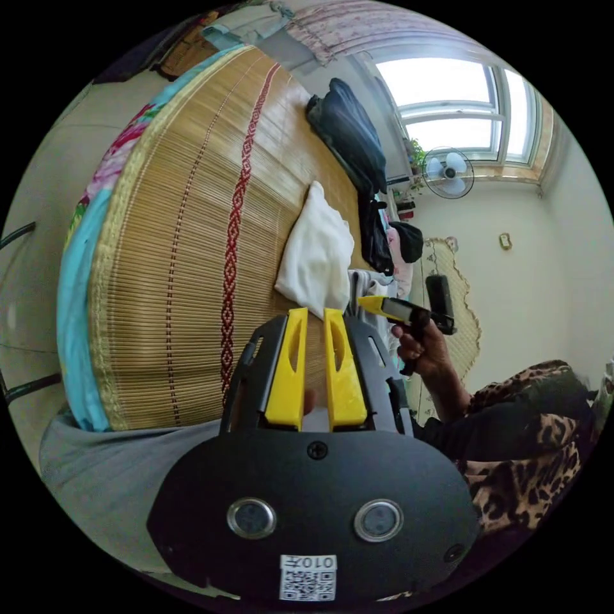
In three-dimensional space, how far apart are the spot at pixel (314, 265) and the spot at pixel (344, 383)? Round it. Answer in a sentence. I'd say 24 cm.
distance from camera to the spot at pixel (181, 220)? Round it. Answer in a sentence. The camera is 13 cm from the spot at pixel (181, 220).
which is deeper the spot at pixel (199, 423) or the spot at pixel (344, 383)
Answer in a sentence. My answer is the spot at pixel (199, 423).
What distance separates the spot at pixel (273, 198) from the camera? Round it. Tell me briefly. Roughly 22 cm.
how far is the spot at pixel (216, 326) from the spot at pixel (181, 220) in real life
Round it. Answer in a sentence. I get 11 cm.
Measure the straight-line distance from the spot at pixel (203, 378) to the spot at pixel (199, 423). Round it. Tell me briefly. Roughly 5 cm in a straight line.
